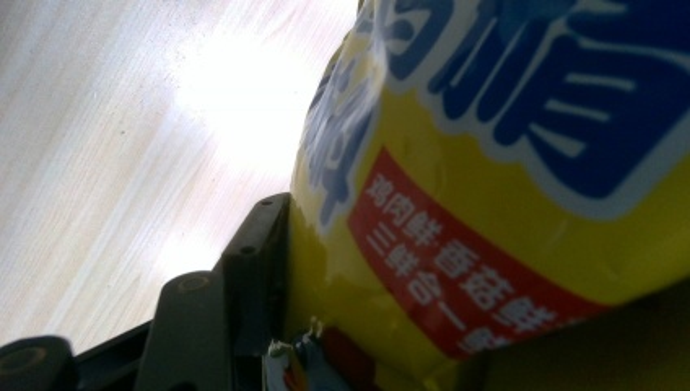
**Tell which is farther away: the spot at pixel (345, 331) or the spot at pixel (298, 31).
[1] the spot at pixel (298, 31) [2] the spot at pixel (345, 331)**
1

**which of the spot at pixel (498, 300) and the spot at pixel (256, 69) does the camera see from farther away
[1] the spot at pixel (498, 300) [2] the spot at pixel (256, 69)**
2

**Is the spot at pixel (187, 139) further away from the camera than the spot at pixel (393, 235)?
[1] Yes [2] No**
1

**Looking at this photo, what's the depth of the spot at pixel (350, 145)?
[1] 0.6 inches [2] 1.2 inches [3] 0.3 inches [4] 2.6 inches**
4

